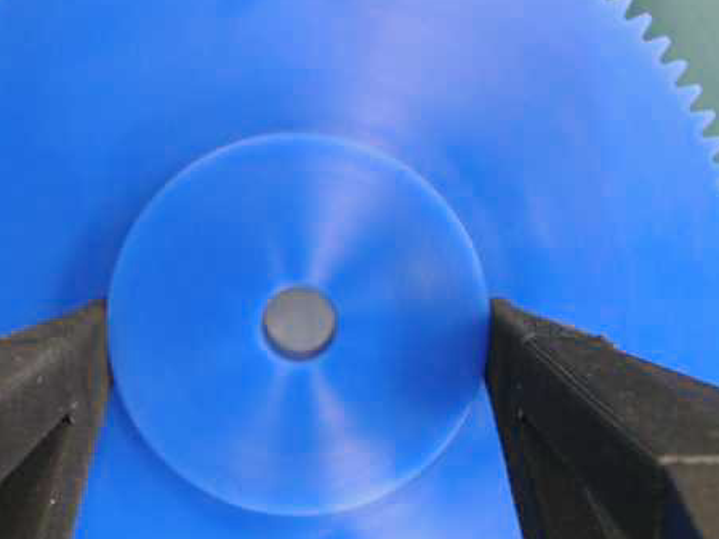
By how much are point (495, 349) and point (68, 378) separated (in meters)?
0.063

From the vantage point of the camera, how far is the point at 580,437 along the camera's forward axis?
0.382ft

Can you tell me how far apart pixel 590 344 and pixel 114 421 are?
88 millimetres

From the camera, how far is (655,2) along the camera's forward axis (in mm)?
266

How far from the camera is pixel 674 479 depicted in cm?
9.4

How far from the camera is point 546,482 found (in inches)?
5.42

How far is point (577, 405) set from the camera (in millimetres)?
118

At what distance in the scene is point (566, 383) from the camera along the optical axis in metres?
0.123

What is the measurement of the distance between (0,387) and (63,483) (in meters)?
0.026

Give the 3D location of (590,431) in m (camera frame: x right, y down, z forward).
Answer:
(0.026, 0.018, 0.113)

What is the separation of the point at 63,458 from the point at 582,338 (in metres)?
0.074

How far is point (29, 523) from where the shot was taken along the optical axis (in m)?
0.132

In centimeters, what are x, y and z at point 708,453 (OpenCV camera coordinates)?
(3.4, 1.8, 9.9)

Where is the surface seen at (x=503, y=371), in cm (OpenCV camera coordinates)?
(2.1, 1.5, 15.1)

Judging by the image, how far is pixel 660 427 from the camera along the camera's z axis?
4.17 inches

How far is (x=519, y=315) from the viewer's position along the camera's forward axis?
152 millimetres

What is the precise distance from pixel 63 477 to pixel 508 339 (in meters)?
0.066
